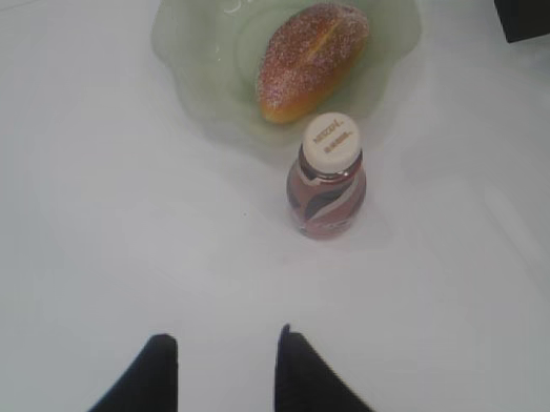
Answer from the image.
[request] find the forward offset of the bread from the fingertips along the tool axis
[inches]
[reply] 13 inches
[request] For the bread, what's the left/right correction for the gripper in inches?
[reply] 3 inches to the right
